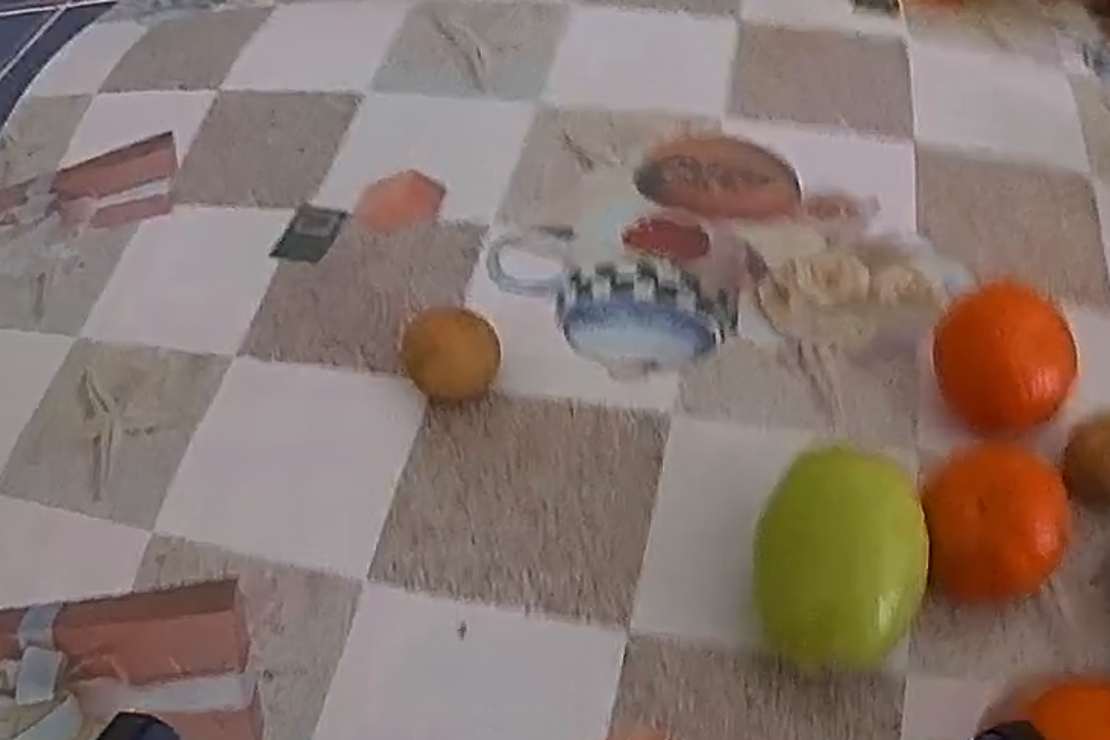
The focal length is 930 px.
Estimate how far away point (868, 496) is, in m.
0.192
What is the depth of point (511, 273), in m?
0.281
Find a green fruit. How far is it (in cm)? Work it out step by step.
Pixel: (839, 554)
Edge pixels: (840, 446), (840, 666)
Size in pixels = 666 - 446 = 220 px
Physical size ≈ 4.8 cm
Distance = focal length × physical size / size in pixels = 930 × 4.8 / 220 = 20.3 cm
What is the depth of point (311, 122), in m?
0.330
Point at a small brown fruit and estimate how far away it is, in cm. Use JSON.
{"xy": [1109, 457], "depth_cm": 20.9}
